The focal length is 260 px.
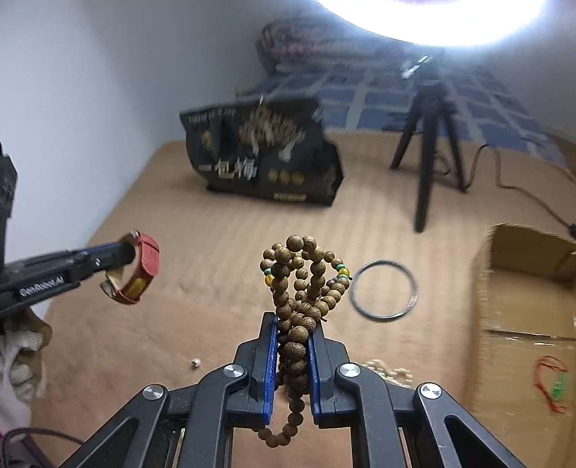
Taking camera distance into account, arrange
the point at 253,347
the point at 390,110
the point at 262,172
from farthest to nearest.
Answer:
the point at 390,110 → the point at 262,172 → the point at 253,347

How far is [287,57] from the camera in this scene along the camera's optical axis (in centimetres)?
89.7

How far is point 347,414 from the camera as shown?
0.059 metres

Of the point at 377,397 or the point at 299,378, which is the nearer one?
the point at 377,397

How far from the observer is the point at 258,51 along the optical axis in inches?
35.99

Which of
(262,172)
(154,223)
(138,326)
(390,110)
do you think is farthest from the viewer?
(390,110)

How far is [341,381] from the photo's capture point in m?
0.069

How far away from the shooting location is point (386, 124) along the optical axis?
0.509 m

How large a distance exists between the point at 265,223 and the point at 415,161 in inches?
10.29

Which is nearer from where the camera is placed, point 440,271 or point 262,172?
point 440,271

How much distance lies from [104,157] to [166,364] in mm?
484

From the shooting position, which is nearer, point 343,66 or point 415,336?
point 415,336

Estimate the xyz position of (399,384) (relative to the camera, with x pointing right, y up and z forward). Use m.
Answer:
(0.096, -0.127, 0.183)

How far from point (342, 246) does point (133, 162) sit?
1.787 feet

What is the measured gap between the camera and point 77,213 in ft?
1.413

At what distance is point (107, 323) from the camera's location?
30.0 centimetres

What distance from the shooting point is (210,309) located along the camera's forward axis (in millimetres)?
284

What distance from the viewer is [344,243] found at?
12.03 inches

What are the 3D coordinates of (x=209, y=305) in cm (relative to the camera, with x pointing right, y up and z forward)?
(-9.1, -8.2, 28.8)

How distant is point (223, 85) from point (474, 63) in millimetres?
1247

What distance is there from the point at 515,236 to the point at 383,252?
15.4 centimetres

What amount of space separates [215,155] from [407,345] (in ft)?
1.181

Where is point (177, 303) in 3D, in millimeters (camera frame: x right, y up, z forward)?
(-139, -85, 300)
